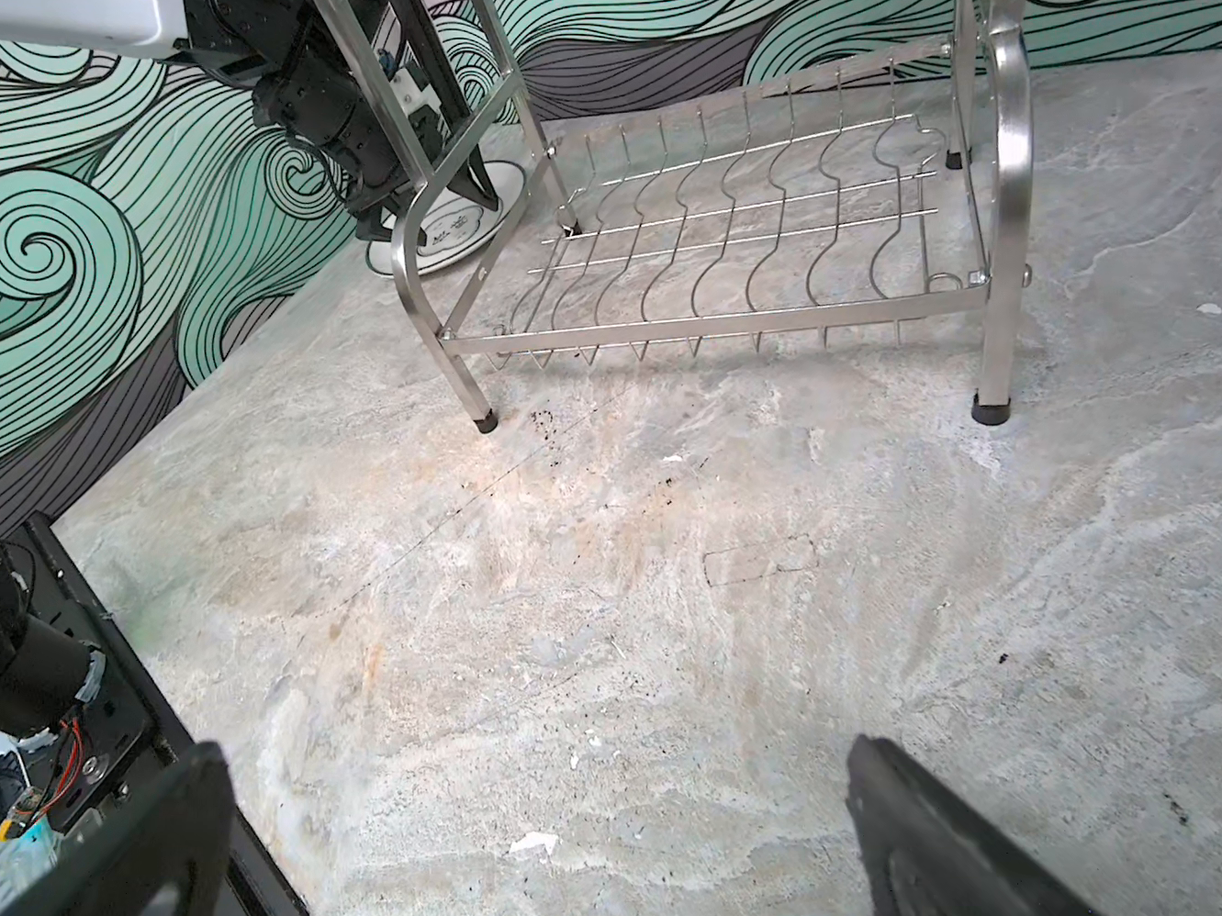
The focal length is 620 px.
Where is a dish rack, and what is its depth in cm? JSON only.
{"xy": [741, 219], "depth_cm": 50.7}
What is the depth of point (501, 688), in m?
0.328
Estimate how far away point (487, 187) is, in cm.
58.7
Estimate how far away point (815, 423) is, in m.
0.357
